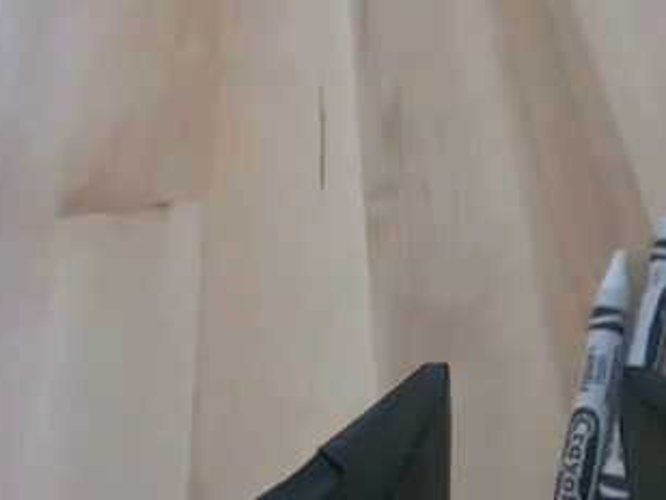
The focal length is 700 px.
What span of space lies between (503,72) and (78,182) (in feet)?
0.424

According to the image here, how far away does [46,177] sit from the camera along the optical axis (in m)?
0.226

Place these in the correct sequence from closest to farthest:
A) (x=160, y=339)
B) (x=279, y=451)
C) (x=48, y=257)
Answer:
(x=279, y=451)
(x=160, y=339)
(x=48, y=257)

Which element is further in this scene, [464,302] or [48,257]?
[48,257]

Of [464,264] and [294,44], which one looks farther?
[294,44]

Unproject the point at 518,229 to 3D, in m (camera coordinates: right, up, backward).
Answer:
(0.049, 0.006, -0.180)

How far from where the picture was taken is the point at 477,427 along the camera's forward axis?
158mm

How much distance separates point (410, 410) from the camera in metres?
0.086

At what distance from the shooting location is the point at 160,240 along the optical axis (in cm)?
20.6

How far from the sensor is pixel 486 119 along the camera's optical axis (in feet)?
0.656

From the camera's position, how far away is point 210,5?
249 millimetres

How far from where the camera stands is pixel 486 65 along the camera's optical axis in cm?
21.0

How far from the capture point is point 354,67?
221mm

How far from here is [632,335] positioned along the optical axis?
0.154m

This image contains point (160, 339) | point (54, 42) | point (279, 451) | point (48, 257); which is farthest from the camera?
point (54, 42)

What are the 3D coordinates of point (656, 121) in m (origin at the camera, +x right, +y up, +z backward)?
(0.091, 0.037, -0.186)

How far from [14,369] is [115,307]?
2.9 centimetres

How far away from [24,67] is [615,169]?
0.192 metres

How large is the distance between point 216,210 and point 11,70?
0.097 m

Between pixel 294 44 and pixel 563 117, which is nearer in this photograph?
pixel 563 117

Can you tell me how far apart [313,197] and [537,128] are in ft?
0.218

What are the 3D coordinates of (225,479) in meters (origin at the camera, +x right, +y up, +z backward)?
(-0.024, -0.053, -0.168)

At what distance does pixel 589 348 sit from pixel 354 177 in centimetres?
8.2
